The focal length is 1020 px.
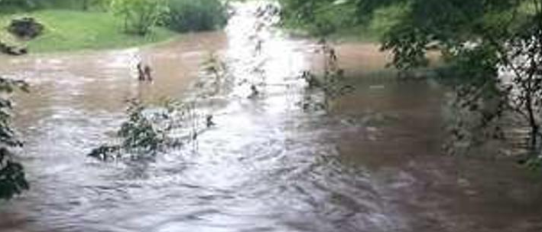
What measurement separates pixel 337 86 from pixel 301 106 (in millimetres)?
1997

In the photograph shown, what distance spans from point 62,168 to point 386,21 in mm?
7508

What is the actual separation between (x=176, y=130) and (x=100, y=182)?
10.8 ft

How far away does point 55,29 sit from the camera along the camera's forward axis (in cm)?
3083

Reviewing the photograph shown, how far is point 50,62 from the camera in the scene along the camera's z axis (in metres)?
25.4

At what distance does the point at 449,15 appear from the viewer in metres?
10.2

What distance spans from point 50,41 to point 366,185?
69.4 ft

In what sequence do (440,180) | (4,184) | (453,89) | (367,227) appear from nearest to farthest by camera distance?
(4,184)
(367,227)
(440,180)
(453,89)

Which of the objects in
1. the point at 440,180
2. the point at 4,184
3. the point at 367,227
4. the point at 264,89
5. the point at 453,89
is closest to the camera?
the point at 4,184

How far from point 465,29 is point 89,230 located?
4.36 meters

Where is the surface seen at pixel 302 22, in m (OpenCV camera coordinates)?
(0.49, -1.46, 16.01)

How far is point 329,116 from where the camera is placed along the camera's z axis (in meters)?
14.6

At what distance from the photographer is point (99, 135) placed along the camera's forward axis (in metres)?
13.7

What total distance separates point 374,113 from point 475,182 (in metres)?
4.93

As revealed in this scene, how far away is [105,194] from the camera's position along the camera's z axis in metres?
9.88

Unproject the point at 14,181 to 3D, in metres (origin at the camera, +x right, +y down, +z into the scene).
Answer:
(-1.76, 0.45, 6.92)

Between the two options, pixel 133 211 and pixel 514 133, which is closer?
pixel 133 211

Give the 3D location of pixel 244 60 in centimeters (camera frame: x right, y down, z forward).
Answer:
(-65, -134, 2451)

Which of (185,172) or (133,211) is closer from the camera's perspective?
(133,211)

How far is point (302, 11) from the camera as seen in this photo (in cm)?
1498

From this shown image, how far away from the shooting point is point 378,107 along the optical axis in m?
15.1

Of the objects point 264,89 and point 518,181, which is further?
point 264,89

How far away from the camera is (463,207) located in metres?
8.79
